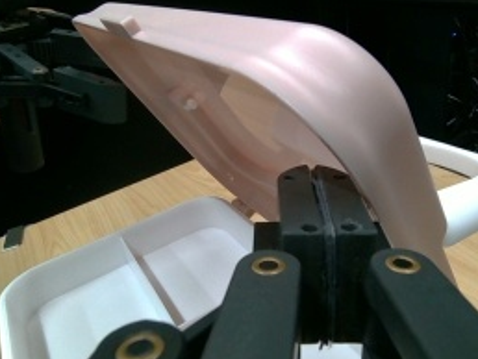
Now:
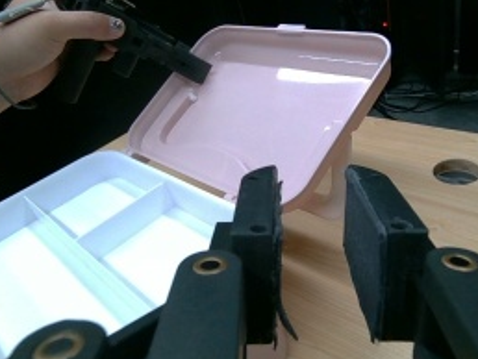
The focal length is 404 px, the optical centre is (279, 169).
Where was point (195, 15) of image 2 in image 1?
hidden
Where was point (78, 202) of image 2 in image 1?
[175, 252]
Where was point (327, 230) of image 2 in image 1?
hidden
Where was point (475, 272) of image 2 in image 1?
on the gripper
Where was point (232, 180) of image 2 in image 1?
hidden
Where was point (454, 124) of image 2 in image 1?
out of view
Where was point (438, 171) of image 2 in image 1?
out of view
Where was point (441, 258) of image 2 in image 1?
on the gripper
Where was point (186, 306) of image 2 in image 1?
on the gripper
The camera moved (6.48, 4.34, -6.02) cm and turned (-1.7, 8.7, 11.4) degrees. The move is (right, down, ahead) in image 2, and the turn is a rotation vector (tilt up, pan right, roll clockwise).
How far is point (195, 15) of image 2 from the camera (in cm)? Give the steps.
Same point in image 1: hidden, so can't triangulate
Depth by eye: about 143.7 cm
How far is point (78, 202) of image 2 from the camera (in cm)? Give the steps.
Same point in image 1: (175, 252)
Lens distortion: small
Without the rotation = (175, 252) rotated by (1.7, -8.7, -11.4) degrees = (126, 269)
Parallax in y = 269 - 202 = 67 px
Pixels from centre = 269 - 169 = 100 px
Depth = (focal length * move down - pixels from centre * move ahead) / parallax = (404 * 4.34 - 100 * (-6.02)) / 67 = (1753.36 - (-602)) / 67 = 2355.36 / 67 = 35.2 cm
